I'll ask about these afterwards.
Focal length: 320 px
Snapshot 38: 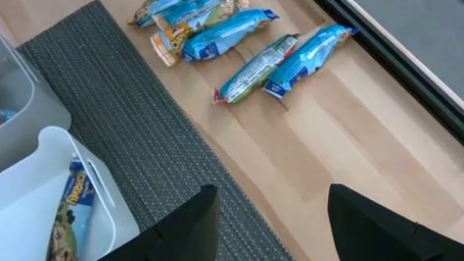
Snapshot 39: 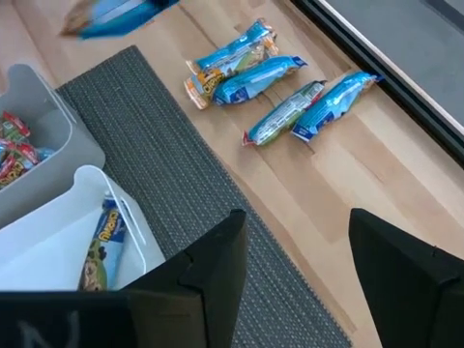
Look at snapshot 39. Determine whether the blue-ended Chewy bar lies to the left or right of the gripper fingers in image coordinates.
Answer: Right
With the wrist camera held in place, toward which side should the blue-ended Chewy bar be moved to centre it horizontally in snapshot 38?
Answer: Left
